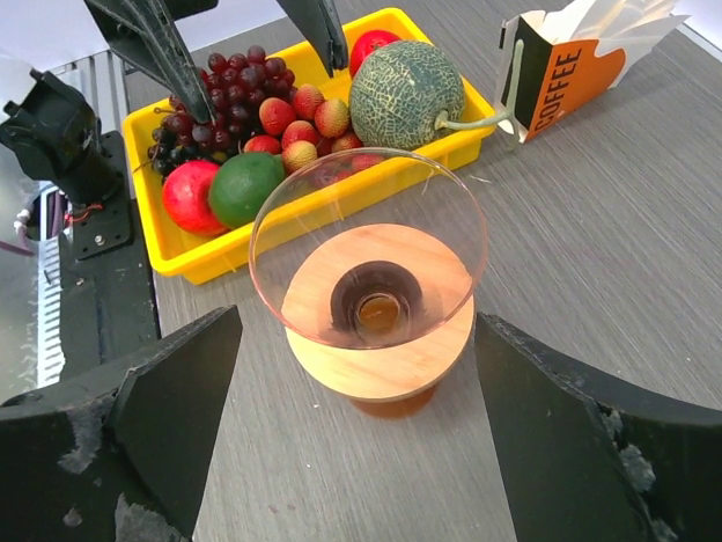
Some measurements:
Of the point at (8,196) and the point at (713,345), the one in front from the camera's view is the point at (713,345).
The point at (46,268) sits 21 in from the camera.
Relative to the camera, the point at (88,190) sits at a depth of 21 in.
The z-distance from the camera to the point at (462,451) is 14 in.
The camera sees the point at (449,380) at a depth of 16 in.
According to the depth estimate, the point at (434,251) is 12 in from the camera.
